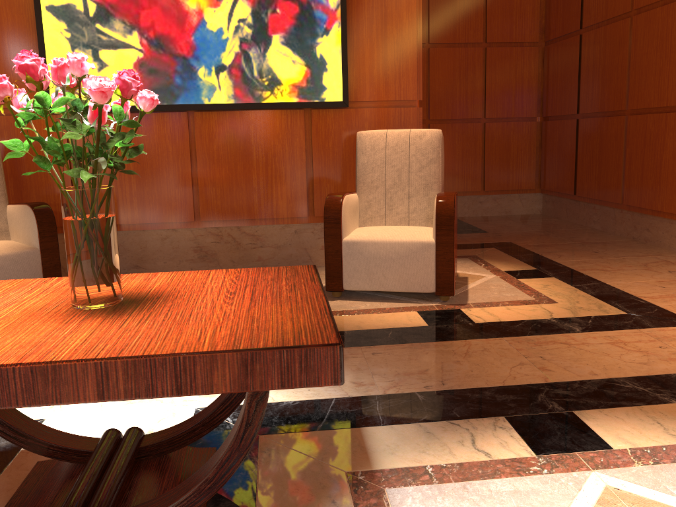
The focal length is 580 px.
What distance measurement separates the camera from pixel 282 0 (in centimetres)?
387

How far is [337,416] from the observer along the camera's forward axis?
77.3 inches

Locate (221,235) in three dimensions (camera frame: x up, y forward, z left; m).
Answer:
(-0.04, 4.16, 0.83)

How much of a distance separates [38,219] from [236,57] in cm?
161

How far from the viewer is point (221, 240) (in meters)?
4.17

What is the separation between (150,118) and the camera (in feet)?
13.0

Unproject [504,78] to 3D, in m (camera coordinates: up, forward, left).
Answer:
(1.66, 6.38, -1.82)

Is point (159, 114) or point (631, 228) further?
point (631, 228)

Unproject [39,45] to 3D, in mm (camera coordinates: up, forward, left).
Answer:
(1180, 3746, 1909)

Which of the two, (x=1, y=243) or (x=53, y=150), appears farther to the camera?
(x=1, y=243)

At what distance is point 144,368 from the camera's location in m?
1.08

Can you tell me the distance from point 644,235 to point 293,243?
2.93 metres

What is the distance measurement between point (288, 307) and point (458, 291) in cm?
229

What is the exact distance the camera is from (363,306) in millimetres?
3225

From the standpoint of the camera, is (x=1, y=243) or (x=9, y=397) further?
(x=1, y=243)

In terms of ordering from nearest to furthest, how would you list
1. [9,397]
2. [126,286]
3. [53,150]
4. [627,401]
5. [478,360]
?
[9,397], [53,150], [126,286], [627,401], [478,360]

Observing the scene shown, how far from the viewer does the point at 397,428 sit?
73.8 inches

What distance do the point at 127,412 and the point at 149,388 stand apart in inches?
42.3

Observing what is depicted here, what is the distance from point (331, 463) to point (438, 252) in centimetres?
172

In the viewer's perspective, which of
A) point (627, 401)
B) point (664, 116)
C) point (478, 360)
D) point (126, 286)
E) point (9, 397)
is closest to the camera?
point (9, 397)

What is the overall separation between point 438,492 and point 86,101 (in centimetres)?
130

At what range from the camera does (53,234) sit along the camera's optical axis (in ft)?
11.0

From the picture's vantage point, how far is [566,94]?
5931 mm
